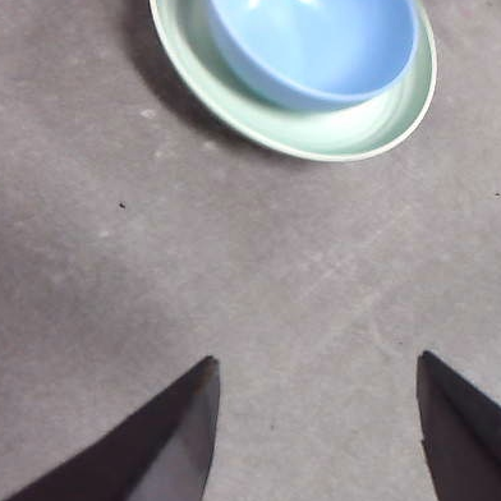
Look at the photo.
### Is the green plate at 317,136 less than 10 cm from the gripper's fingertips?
No

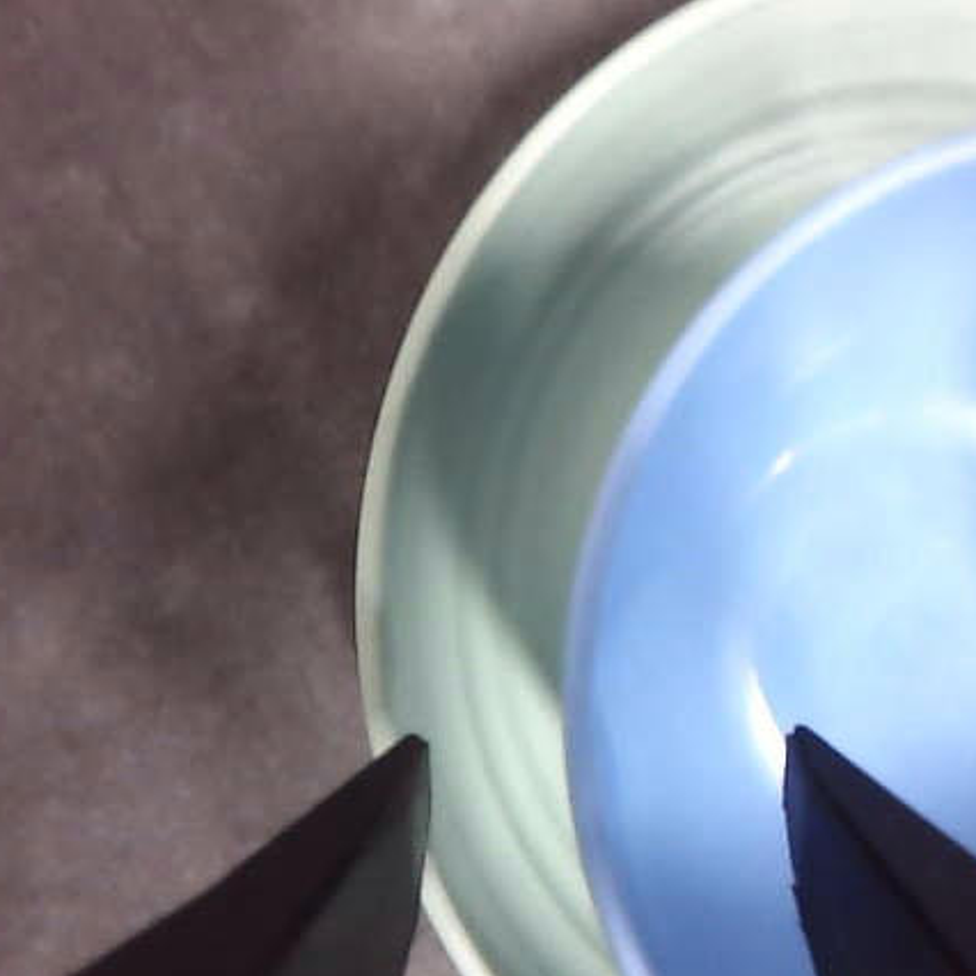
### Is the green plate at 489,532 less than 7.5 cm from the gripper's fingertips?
Yes

